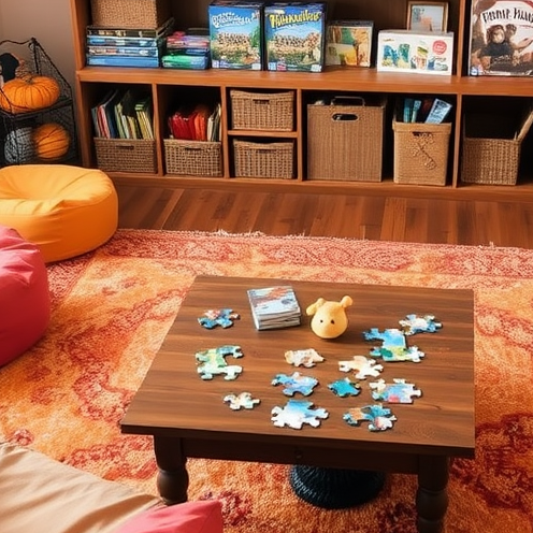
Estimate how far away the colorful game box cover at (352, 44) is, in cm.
475.0
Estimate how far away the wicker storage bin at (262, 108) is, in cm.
471.5
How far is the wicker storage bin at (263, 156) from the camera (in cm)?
478.5
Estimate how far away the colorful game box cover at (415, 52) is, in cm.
466.8
